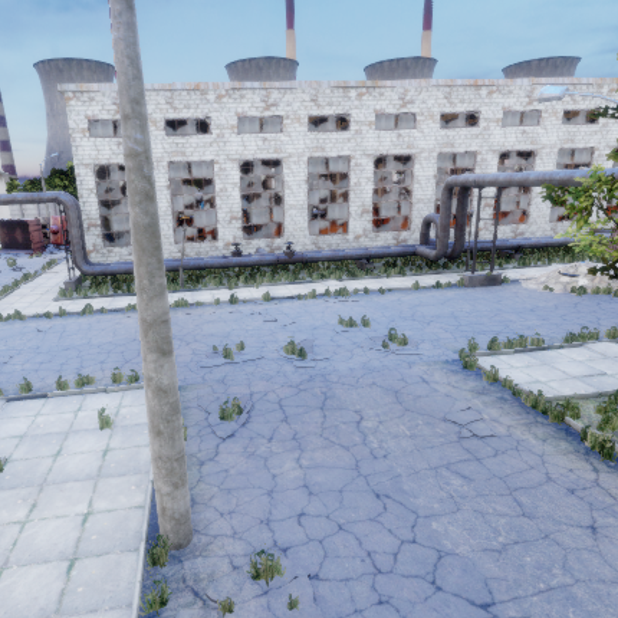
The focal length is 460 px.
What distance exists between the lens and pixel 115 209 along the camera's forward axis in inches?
1549

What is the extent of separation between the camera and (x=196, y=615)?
18.8 ft

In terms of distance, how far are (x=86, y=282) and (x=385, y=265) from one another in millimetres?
18433

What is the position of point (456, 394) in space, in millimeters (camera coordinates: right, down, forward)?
(3651, 2162, 12193)

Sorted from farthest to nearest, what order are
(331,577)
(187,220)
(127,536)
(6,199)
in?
(187,220) → (6,199) → (127,536) → (331,577)

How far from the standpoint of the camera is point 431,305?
2065 centimetres

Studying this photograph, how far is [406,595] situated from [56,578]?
4.87 m

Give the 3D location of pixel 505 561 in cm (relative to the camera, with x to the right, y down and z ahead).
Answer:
(275, 360, 695)

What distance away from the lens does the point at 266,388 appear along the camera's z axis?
1237 cm

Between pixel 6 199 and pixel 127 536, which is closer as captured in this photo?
pixel 127 536

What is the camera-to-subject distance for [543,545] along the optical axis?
23.9 ft

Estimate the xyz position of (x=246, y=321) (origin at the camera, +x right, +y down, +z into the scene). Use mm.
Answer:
(-2611, 482, 18489)

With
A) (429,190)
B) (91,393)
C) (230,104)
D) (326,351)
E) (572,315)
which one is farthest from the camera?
(429,190)

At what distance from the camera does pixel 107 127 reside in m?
37.4

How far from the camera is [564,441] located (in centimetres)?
1011

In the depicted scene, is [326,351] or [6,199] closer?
[326,351]

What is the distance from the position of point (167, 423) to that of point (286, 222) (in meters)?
25.7

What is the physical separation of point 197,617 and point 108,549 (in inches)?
77.3

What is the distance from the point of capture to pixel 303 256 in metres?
27.1

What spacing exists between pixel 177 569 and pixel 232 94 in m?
27.6

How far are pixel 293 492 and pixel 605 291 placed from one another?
19.4 meters

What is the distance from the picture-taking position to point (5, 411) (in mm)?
10857

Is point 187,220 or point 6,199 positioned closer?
point 6,199
